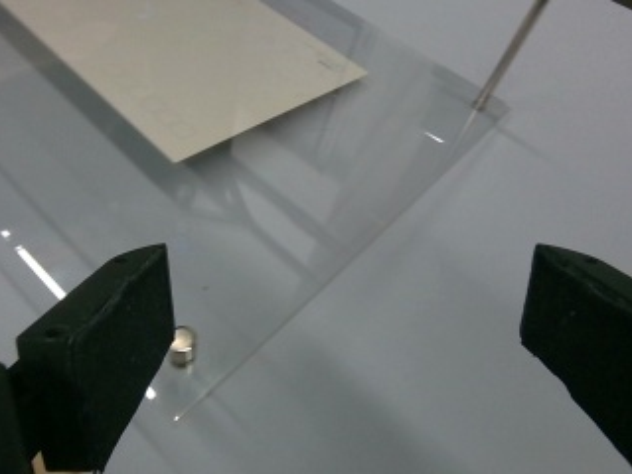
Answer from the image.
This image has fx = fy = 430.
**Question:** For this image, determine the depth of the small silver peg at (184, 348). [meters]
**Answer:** 0.148 m

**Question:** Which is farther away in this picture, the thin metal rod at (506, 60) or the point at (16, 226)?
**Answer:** The thin metal rod at (506, 60)

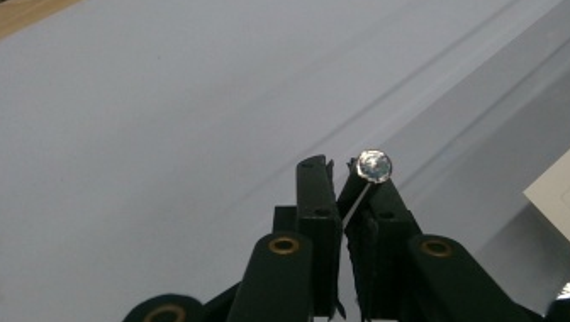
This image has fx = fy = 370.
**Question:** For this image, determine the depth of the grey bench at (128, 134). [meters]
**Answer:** 0.207 m

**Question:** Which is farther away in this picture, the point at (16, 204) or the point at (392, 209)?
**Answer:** The point at (16, 204)

